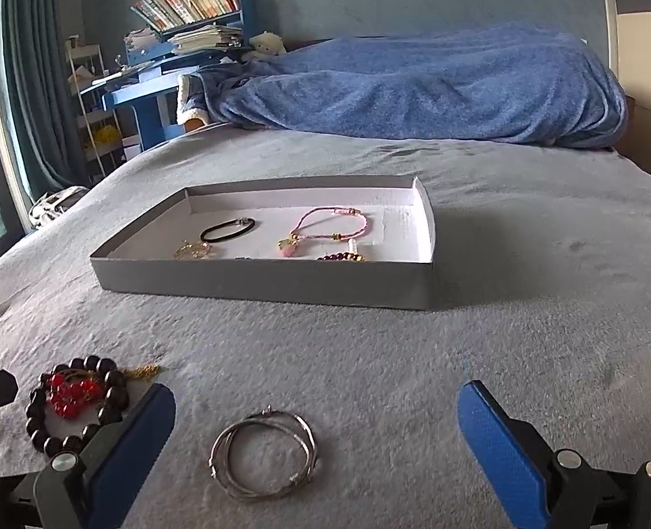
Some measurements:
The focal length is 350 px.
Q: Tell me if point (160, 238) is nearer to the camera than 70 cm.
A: yes
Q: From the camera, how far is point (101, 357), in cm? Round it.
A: 21 cm from the camera.
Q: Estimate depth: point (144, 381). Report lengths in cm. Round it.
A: 19 cm or so.
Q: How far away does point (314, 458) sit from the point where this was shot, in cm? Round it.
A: About 14 cm from the camera.
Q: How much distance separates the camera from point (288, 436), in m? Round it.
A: Around 0.15 m.
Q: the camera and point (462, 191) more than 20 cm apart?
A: yes
